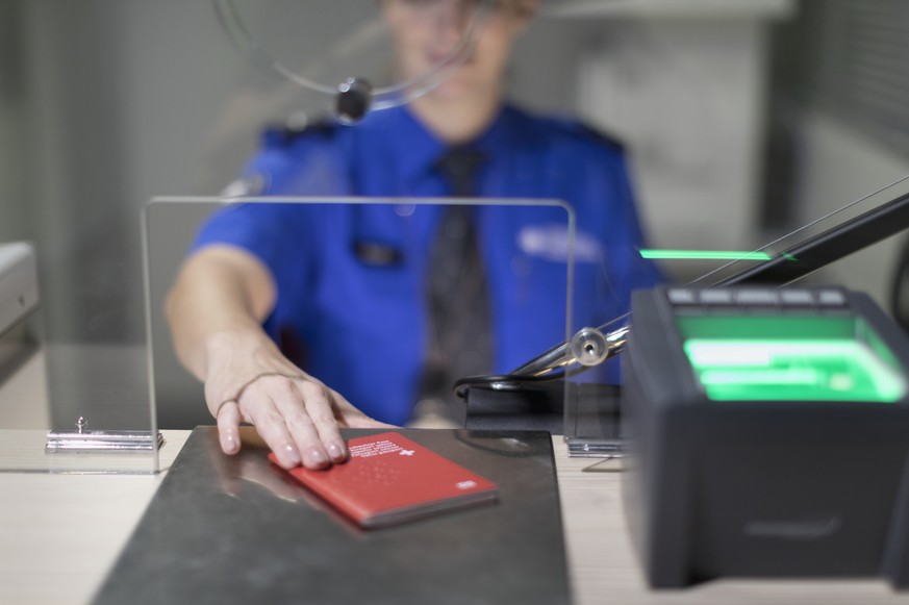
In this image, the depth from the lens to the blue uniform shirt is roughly one hundred seventy-six centimetres.
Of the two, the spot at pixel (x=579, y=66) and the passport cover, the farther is the spot at pixel (x=579, y=66).
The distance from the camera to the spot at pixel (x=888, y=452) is eighty-five centimetres.
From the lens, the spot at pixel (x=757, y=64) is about two hundred six centimetres away.
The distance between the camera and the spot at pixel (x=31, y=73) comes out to two hundred twenty centimetres.
